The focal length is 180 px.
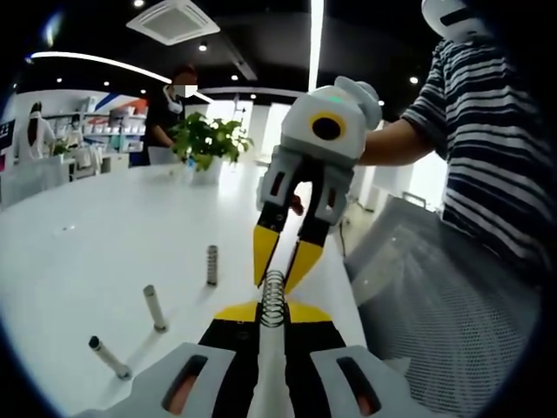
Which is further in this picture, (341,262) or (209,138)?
(209,138)

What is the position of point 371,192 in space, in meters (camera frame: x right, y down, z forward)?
(2.287, -0.553, 3.977)

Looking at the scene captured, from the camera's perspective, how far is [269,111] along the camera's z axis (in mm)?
4348

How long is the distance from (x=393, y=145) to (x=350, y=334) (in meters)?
0.297

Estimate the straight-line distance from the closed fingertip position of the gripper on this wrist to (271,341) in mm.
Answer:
84

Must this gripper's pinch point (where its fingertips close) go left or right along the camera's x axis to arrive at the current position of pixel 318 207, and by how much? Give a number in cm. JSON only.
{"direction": "right", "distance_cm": 3.4}

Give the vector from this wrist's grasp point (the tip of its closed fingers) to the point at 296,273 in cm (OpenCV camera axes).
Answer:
(1.3, -1.3, 2.5)

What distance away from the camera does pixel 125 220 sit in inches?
12.56

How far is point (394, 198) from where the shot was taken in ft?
0.977

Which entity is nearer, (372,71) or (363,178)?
(372,71)

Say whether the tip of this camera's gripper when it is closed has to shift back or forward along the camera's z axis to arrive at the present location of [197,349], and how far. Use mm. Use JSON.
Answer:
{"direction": "back", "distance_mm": 65}

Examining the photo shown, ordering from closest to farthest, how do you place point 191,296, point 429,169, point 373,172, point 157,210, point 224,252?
point 191,296, point 224,252, point 157,210, point 429,169, point 373,172

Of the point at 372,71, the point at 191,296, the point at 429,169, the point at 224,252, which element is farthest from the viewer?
the point at 429,169

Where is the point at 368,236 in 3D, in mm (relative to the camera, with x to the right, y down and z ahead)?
(180, 40, 324)

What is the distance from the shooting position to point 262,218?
0.495ft

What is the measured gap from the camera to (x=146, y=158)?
42.61 inches

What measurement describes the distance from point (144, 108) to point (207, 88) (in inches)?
74.70

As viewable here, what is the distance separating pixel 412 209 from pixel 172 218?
0.498 m

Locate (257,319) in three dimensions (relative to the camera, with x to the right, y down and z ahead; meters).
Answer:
(-0.010, 0.054, 0.086)

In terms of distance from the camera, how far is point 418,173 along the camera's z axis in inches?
118.55

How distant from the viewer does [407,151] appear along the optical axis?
25.5cm

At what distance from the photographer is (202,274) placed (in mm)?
238

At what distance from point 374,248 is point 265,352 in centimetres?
26.2

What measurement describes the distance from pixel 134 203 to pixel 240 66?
4125mm

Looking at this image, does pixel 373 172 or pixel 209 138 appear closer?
pixel 209 138

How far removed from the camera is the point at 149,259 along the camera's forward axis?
0.233 meters

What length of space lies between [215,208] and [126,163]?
300.0 centimetres
